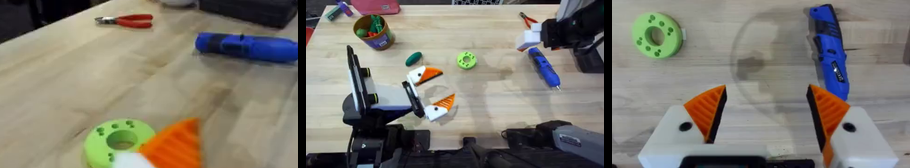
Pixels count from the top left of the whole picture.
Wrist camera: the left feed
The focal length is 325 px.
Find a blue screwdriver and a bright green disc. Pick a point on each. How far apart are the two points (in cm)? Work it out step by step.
Blue screwdriver: at (248, 45), depth ≈ 61.5 cm
Bright green disc: at (120, 142), depth ≈ 41.7 cm
Gap in the image plane ≈ 26.2 cm
Depth gap = 61.5 − 41.7 = 19.8 cm
Distance = √(gap in the image plane² + depth gap²) = √(26.2² + 19.8²) = 32.8 cm
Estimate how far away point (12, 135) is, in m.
0.42
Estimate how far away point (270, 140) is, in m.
0.44
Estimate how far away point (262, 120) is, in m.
0.48
